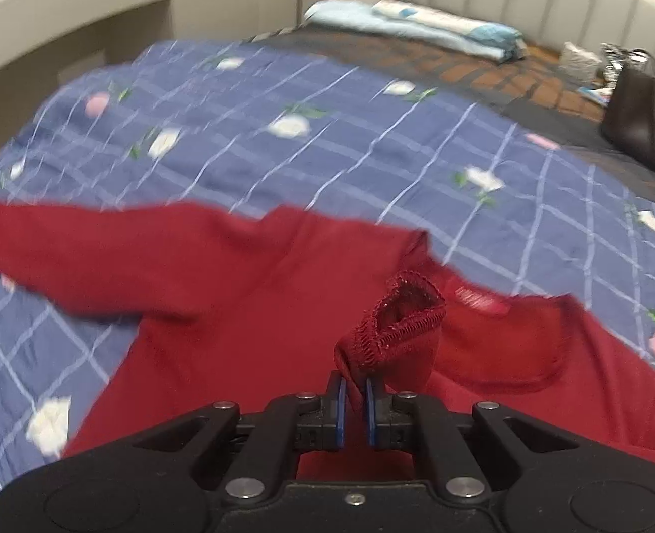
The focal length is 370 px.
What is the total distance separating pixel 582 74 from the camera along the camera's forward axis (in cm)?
96.9

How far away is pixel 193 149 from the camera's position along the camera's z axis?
1.408 feet

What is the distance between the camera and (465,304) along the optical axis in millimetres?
286

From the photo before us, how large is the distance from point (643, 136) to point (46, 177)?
1110 millimetres

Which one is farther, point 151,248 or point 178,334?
point 151,248

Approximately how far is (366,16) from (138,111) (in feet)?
2.84

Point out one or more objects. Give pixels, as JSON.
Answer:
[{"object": "pinched sleeve cuff", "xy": [399, 332]}]

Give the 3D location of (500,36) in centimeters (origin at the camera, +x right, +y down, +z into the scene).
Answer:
(48.9, -69.0, 86.7)

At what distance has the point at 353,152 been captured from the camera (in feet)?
1.39

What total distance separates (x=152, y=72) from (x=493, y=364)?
0.71 meters

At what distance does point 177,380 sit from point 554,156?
538 millimetres

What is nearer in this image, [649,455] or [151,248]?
[649,455]

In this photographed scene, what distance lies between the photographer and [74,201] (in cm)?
38.0

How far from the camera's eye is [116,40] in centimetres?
129.6

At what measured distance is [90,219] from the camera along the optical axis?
0.34 m

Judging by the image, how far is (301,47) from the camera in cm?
87.1

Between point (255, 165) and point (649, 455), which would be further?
point (255, 165)

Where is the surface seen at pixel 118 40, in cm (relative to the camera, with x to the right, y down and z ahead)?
(-96.2, -102.8, 127.2)
